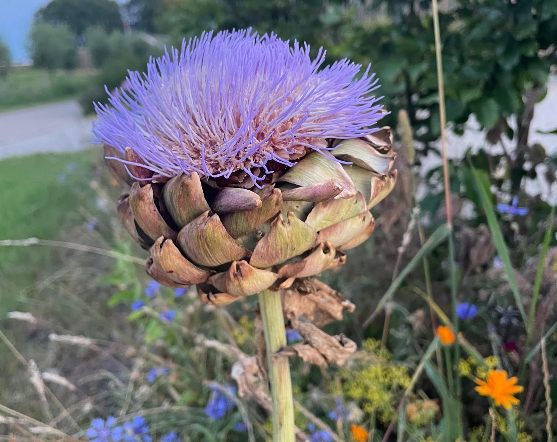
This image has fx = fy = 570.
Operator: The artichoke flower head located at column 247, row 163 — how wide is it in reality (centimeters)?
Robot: approx. 11.8 centimeters
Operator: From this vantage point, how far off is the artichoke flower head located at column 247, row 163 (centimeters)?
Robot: approx. 22.9 centimeters
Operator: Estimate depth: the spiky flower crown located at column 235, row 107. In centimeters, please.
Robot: approx. 24.0 centimeters
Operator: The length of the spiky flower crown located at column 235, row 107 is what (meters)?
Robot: approx. 0.120 meters
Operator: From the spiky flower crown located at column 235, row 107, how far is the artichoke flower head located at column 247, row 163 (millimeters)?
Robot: approx. 28 millimeters
